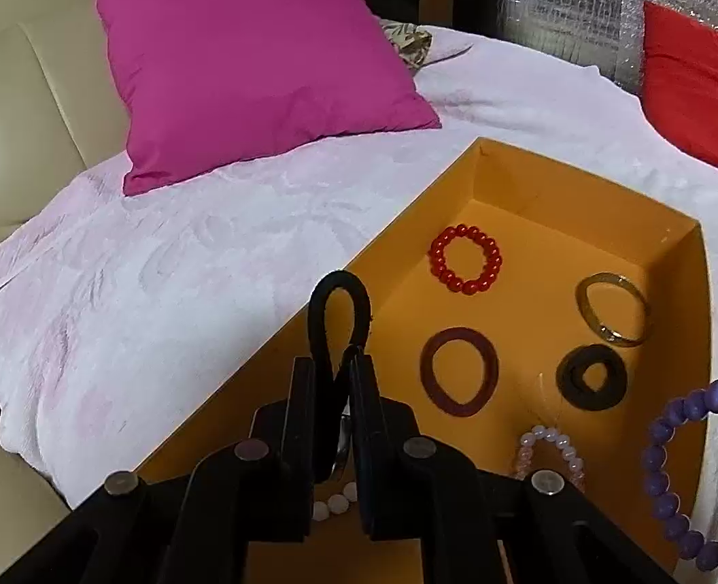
**Question:** The spot at pixel (71, 109) is how far from the orange box at (584, 194), in centimetres? Roughly is fine.
**Answer:** 53

**Question:** What distance separates the spot at pixel (18, 422) from the camera, in centimetres? Roughly is fine.
**Answer:** 22

**Question:** Along the optical axis, what's the offset from the black scrunchie at (591, 376) to the spot at pixel (369, 154), in centimetres? Roughly is fine.
**Answer:** 21

**Question:** Answer this for the image: the spot at pixel (457, 229) closer to the camera than the magenta cushion at (253, 53)?
**Answer:** yes

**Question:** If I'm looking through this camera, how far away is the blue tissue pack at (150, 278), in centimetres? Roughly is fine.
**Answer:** no blue tissue pack in this image

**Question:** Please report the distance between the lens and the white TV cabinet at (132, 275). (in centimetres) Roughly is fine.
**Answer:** not visible

